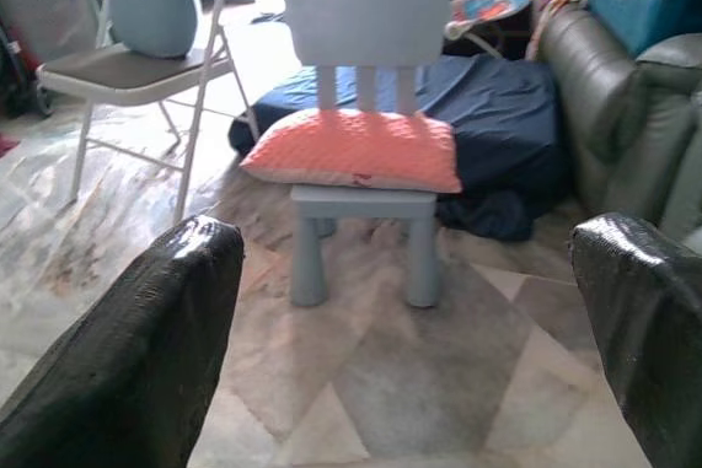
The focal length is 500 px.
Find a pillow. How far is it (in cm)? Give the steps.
Location: (320, 146)
Edges: (258, 142), (455, 154)
Size in the image = √((455 − 258)² + (154 − 142)²) = 197 px
Real size ≈ 40.6 cm
Depth = focal length × real size ÷ size in the image = 500 × 40.6 ÷ 197 = 103.0 cm
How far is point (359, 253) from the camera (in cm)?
127.1
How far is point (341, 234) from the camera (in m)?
1.336
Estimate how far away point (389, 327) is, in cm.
107.7
